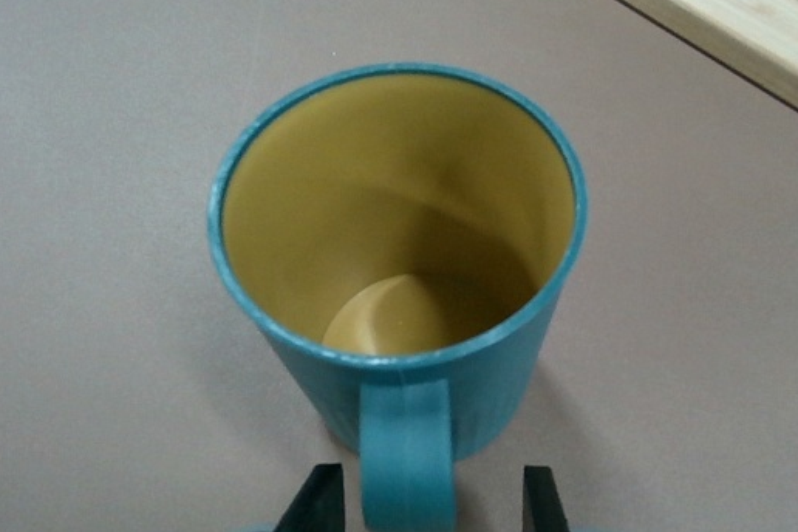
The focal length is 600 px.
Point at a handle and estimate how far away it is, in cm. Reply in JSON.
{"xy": [407, 444], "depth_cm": 11.6}
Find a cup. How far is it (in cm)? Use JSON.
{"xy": [399, 208], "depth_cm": 19.3}
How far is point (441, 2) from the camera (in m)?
0.325
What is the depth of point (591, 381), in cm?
21.5
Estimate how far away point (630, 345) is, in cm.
22.2
